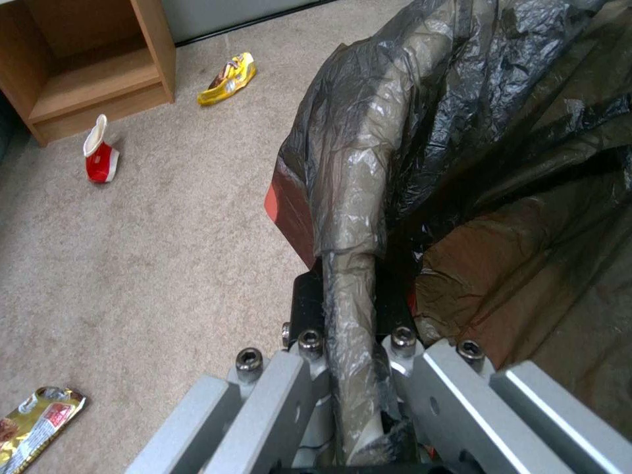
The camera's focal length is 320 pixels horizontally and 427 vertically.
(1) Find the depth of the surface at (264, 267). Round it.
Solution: roughly 59 centimeters
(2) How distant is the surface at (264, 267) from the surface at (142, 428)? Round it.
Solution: roughly 27 centimeters
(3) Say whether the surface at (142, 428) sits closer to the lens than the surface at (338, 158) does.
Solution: no
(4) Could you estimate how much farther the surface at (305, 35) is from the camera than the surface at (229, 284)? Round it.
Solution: roughly 44 centimeters
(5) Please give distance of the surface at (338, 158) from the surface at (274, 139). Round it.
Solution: roughly 68 centimeters
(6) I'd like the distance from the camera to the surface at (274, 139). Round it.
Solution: roughly 78 centimeters
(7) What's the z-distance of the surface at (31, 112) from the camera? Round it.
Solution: roughly 85 centimeters
